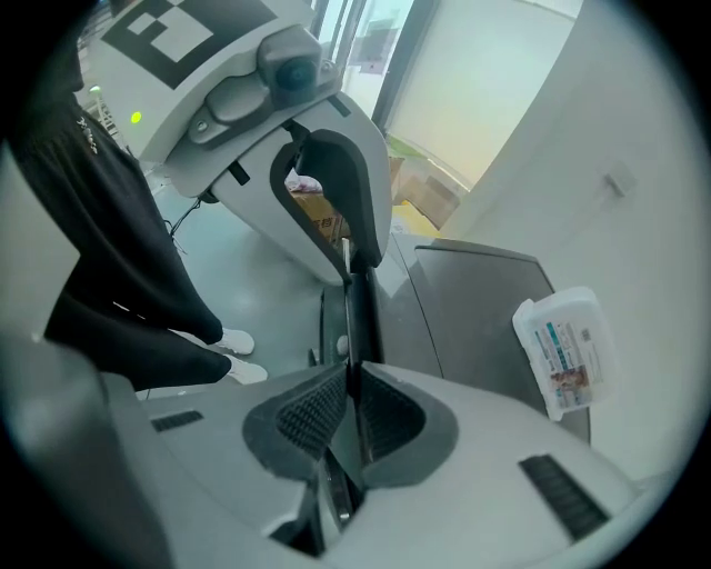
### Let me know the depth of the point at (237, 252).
The camera is 103.4 centimeters from the point at (237, 252).

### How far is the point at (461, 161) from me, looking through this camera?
That's 73.2 centimeters.

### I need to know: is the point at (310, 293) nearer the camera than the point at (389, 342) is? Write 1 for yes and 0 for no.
0

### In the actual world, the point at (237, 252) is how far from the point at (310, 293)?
About 62.4 centimeters apart.

